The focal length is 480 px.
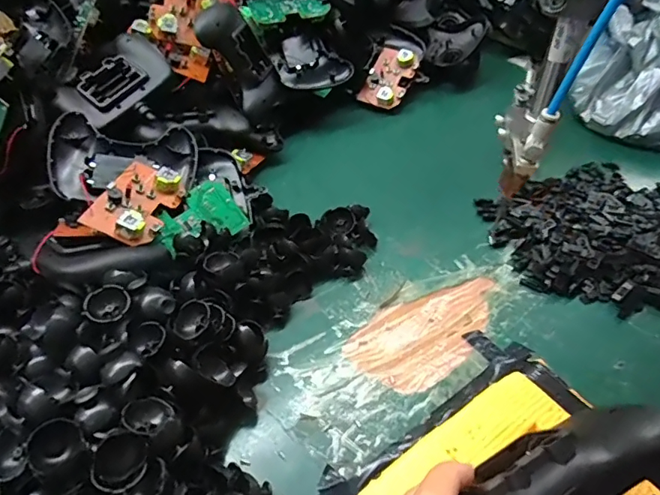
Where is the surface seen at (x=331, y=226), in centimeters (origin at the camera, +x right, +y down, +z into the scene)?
(0.1, -2.0, 46.8)

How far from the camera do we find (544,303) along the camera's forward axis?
41.9 centimetres

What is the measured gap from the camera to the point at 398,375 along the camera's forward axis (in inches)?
14.23

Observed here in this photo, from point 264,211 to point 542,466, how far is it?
310 mm

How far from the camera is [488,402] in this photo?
333 millimetres

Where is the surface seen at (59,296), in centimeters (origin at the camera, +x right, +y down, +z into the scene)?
(-18.6, 3.4, 32.2)

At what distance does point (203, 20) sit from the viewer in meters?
0.476

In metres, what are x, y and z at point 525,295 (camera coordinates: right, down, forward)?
(0.171, 0.042, 0.425)

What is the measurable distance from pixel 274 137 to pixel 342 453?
360 mm

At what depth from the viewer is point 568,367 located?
376 millimetres

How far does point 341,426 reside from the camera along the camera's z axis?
0.331 metres

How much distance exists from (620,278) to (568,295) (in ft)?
0.160

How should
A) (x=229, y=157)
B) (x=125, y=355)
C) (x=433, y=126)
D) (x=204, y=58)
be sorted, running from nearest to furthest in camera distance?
(x=125, y=355), (x=229, y=157), (x=204, y=58), (x=433, y=126)

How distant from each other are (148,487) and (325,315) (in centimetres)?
18.6

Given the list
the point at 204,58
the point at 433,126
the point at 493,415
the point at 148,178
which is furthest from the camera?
the point at 433,126

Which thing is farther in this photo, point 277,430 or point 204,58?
point 204,58

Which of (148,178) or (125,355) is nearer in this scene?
(125,355)

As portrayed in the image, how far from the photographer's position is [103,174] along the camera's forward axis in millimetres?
419

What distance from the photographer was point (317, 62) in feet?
1.917

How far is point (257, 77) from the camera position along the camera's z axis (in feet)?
1.735

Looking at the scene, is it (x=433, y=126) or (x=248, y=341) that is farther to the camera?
(x=433, y=126)

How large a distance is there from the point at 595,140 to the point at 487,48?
22.3 centimetres

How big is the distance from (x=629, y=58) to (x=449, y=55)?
217 mm
